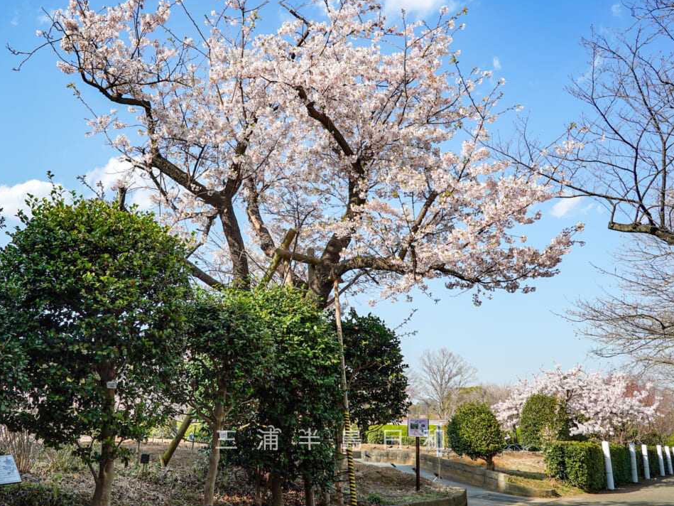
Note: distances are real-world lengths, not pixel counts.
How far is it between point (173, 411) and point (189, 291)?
4.69 feet

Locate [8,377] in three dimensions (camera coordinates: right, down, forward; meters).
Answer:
(-2.87, 1.08, 4.83)

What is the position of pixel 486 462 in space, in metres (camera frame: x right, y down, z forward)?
(4.47, 6.24, 16.78)

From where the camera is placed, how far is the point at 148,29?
10.8m

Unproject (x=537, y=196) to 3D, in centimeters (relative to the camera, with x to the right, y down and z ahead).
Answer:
(361, -102, 1005)

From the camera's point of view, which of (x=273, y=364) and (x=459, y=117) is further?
(x=459, y=117)

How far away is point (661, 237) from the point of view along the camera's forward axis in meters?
6.81

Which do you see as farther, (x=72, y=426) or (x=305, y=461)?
(x=305, y=461)

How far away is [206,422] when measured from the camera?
7318mm

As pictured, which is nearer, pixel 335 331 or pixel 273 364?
pixel 273 364

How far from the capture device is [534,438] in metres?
20.0

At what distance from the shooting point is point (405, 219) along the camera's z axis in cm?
1044

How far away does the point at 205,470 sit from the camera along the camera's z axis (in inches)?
334

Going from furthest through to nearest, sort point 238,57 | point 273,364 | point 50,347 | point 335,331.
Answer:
point 238,57
point 335,331
point 273,364
point 50,347

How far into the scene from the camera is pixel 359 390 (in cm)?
1066

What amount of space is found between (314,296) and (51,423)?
4746 mm

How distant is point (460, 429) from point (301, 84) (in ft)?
38.2

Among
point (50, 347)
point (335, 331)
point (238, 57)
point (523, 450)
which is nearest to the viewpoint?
point (50, 347)

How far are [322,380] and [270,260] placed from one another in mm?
4592

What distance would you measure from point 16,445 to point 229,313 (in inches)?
124

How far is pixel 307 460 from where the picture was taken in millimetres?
7991

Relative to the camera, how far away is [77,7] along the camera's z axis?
10.00 meters

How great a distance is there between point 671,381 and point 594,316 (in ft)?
8.16
